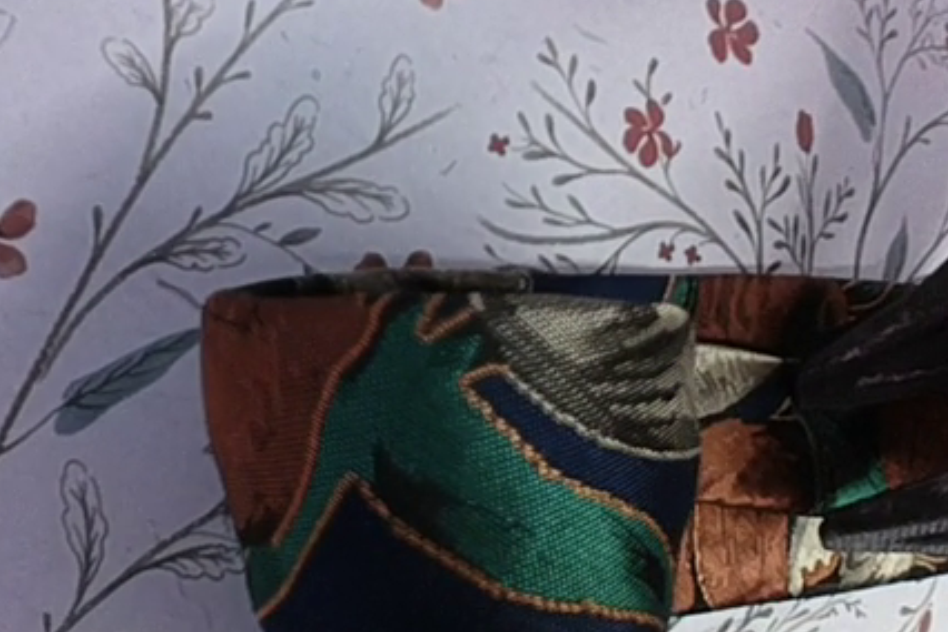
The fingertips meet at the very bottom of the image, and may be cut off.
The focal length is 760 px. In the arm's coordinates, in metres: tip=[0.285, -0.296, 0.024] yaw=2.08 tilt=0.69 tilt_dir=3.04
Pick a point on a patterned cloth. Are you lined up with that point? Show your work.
Patterned cloth: pixel (488, 472)
Where the gripper would land if lowered vertically: (410, 572)
Error right in the picture ≈ -0.017 m, after correcting for the viewing angle (in raw pixels, the point is right of the landing spot)
Error up in the picture ≈ 0.030 m
Picture right, in the arm's axes = (cos(yaw), sin(yaw)) = (cos(2.08), sin(2.08)) = (-0.487, 0.873)
Picture up, in the arm's axes = (-sin(yaw), cos(yaw)) = (-0.873, -0.487)
Move = error right × picture right + error up × picture up = -0.017 × (-0.487, 0.873) + 0.030 × (-0.873, -0.487) = (-0.018, -0.029) m
Target = tip + move = (0.285, -0.296) + (-0.018, -0.029) = (0.267, -0.325) m
Distance to move = √((-0.018)² + (-0.029)²) = 0.034 m
Lined up (within 0.02 m)? 0.034 ≥ 0.02, so no
